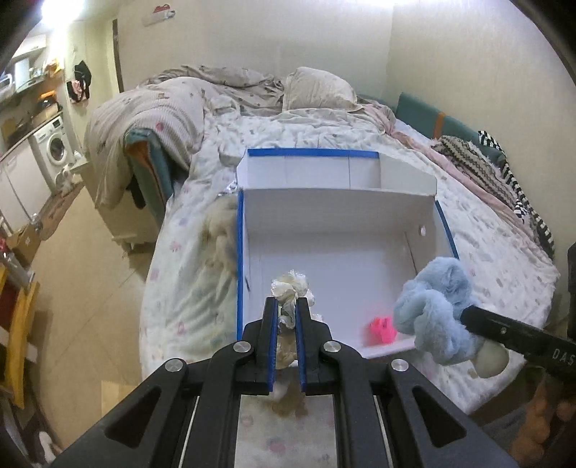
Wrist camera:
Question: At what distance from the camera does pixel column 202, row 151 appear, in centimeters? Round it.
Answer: It's roughly 58 cm from the lens.

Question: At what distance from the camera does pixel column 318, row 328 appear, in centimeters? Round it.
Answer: It's roughly 9 cm from the lens.

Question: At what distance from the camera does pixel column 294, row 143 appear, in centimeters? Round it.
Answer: It's roughly 76 cm from the lens.

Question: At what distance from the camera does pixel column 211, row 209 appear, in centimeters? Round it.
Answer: It's roughly 43 cm from the lens.

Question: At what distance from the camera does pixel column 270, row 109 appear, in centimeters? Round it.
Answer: It's roughly 109 cm from the lens.

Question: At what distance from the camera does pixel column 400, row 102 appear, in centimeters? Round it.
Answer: It's roughly 124 cm from the lens.

